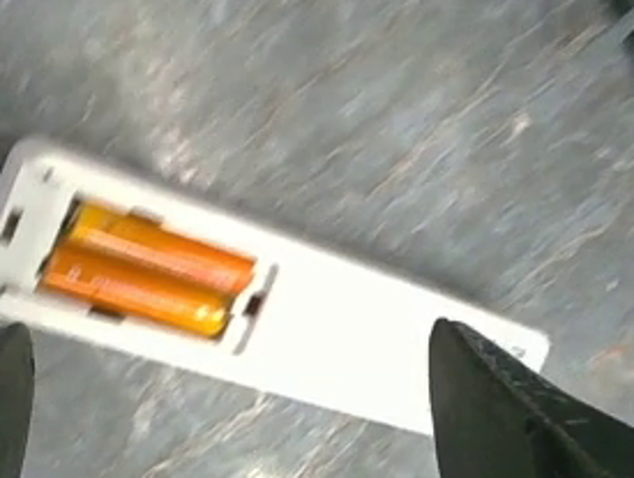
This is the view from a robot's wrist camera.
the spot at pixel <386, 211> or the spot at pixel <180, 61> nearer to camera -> The spot at pixel <180, 61>.
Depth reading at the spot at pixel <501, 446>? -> About 11.0 centimetres.
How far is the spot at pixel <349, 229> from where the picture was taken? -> About 23.3 centimetres.
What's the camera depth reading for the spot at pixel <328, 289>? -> About 21.3 centimetres.
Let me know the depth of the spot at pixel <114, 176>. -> About 17.9 centimetres.
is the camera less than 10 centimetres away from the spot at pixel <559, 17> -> No.
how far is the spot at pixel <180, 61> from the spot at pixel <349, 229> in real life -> About 6.3 centimetres.
